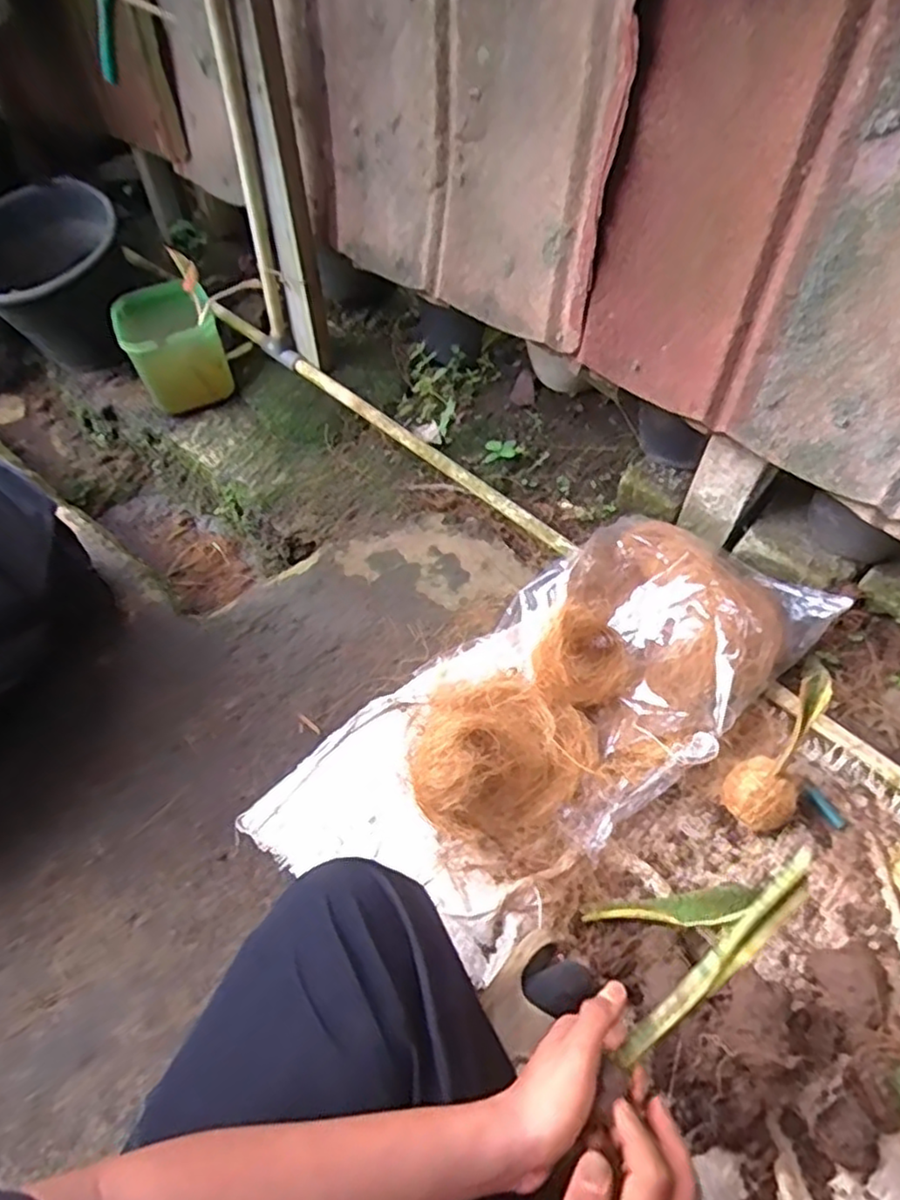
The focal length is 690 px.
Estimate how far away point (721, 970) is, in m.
0.46
